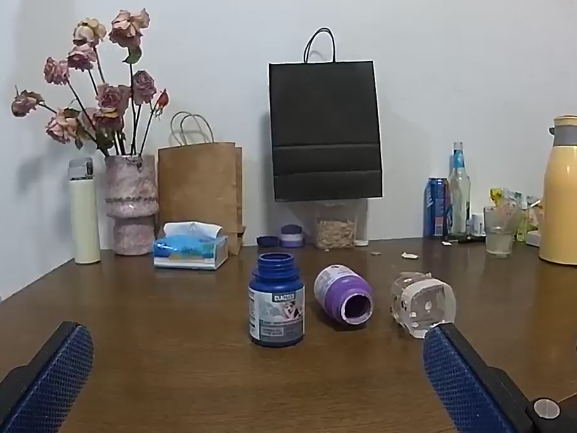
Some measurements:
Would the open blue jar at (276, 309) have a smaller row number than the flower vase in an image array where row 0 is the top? no
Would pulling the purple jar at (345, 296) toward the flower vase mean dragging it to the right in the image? no
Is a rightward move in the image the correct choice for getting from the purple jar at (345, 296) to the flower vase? no
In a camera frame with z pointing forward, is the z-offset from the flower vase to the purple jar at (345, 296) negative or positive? negative
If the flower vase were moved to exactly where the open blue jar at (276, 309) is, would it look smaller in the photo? no
